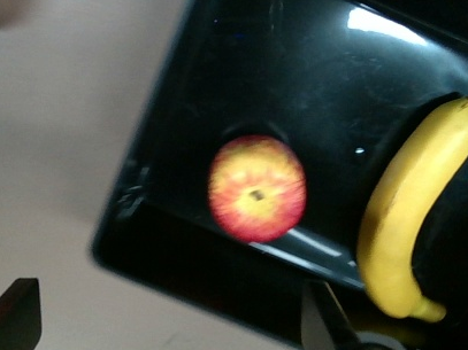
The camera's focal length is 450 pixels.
Which of the two, the apple at (255, 188) or the box at (174, 119), is closer to the fingers of the gripper? Answer in a sentence.
The apple, it's closer.
